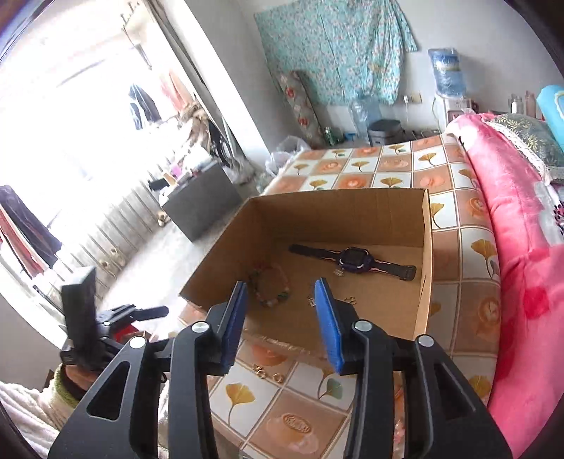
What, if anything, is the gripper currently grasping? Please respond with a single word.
Nothing
The spot at (298,262) closer than the watch at (353,261)? Yes or no?
No
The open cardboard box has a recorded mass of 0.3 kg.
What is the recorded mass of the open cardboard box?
The recorded mass of the open cardboard box is 0.3 kg.
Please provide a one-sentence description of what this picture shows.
A two-fingered gripper is positioned in front of an open cardboard box containing a dark wristwatch and other small items, in a room with pink fabric on one side and clothes hanging on the other.
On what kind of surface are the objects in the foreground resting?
They are resting on a surface with a tile-like pattern of squares decorated with leaf motifs.
